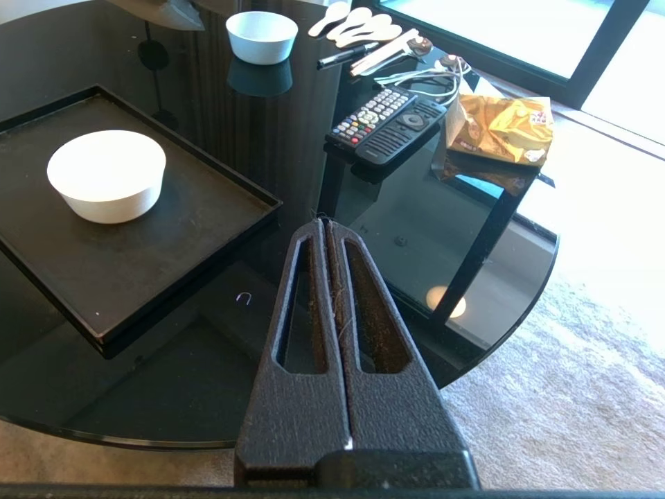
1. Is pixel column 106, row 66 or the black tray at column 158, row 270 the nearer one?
the black tray at column 158, row 270
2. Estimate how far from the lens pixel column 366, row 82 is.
75.3 cm
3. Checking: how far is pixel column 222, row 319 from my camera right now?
41.5 cm
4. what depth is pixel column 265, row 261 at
46.8 cm
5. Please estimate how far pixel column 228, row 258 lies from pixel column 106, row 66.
45.4 cm
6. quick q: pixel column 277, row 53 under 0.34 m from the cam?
no
